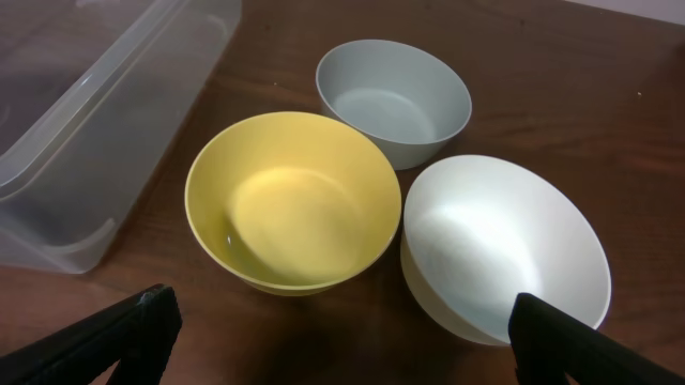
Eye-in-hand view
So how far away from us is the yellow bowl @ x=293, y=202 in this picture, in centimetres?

23.9 centimeters

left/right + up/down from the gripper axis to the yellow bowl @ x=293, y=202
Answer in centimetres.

left 3.2 centimeters, down 3.6 centimeters

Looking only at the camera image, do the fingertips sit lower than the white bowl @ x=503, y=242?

yes

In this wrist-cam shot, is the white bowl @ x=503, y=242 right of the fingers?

yes

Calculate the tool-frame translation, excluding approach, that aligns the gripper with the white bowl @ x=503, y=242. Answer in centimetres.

right 11.5 centimeters, down 6.3 centimeters

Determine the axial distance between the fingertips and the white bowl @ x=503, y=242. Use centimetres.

13.7 centimeters

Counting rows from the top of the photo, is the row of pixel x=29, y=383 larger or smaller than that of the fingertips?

larger

